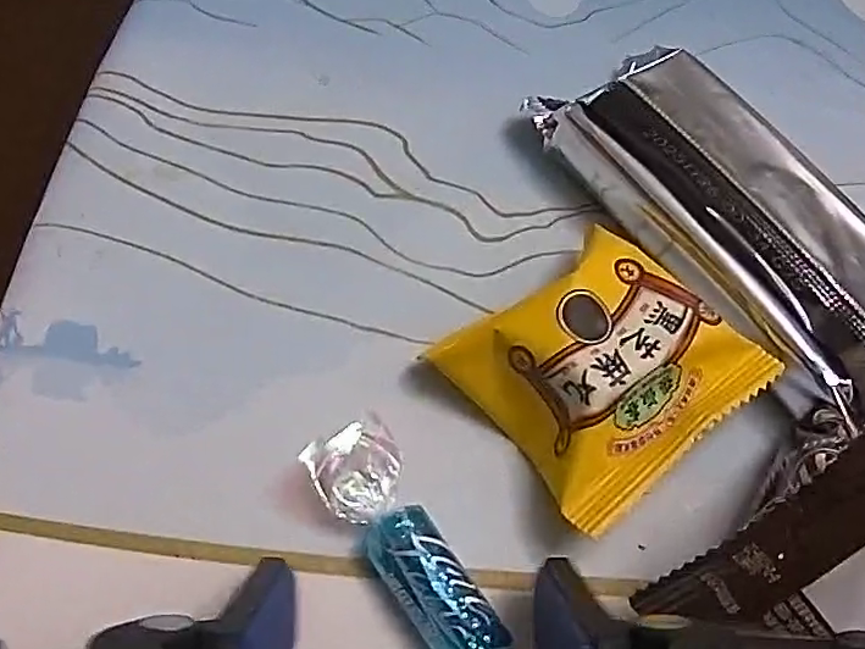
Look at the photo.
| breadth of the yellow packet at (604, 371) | 5 cm |
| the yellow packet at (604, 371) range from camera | 17 cm |
